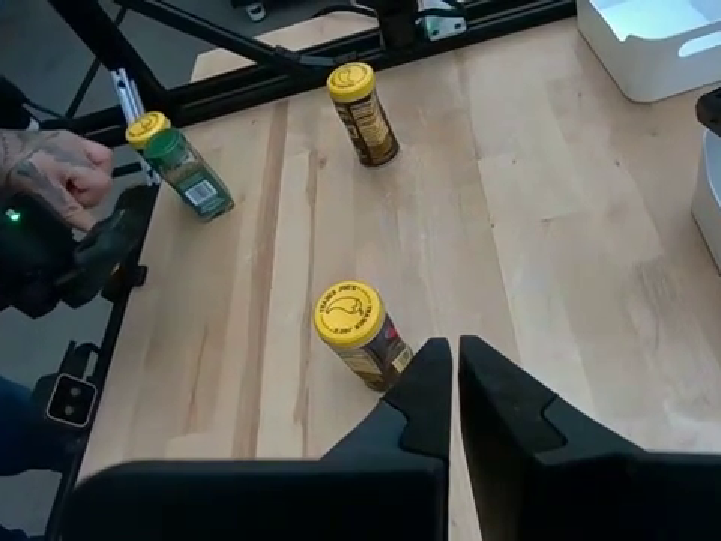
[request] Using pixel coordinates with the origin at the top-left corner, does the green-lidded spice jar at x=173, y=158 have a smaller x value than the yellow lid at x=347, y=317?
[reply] yes
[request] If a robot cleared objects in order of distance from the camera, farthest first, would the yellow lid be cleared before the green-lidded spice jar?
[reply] no
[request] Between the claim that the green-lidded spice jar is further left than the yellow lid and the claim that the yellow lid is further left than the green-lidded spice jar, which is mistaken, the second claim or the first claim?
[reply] the second claim
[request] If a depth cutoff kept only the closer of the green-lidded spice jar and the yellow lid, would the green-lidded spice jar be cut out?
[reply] yes
